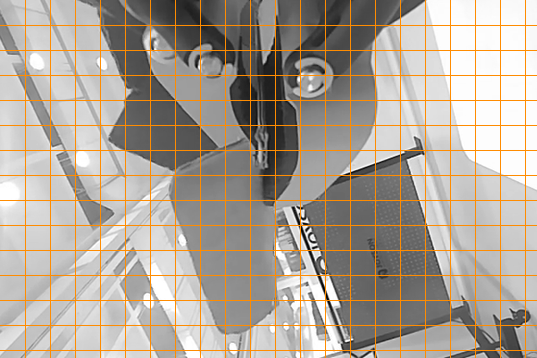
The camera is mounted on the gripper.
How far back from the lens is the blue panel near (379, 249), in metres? 3.27 m
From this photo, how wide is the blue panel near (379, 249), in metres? 0.86 m
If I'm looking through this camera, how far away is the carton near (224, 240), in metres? 0.12 m
